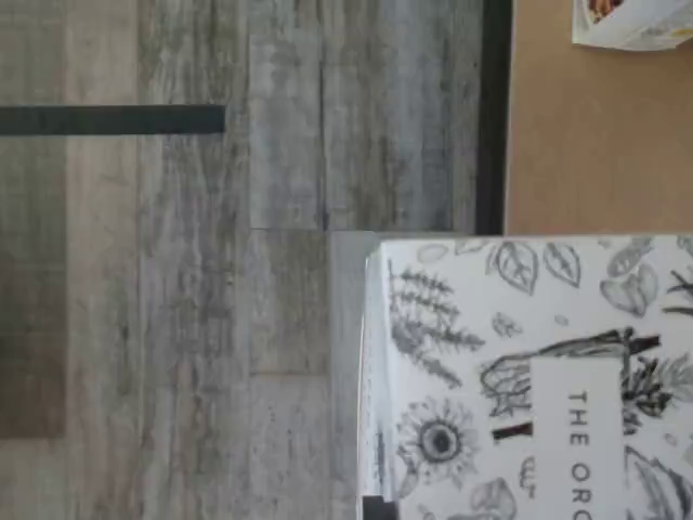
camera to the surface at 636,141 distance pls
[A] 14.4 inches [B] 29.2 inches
A
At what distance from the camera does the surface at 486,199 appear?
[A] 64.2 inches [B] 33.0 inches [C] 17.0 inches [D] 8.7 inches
C
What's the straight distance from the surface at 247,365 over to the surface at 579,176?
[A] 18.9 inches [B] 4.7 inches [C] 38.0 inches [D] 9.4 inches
D
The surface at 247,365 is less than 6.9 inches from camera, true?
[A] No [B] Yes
A
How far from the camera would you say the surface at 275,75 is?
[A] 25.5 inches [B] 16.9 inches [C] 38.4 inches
B
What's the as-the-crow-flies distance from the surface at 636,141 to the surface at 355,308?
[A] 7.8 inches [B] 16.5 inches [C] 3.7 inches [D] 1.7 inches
A
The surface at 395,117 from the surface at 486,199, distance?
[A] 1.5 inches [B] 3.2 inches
B
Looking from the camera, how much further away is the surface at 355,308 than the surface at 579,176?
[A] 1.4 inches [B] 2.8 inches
B
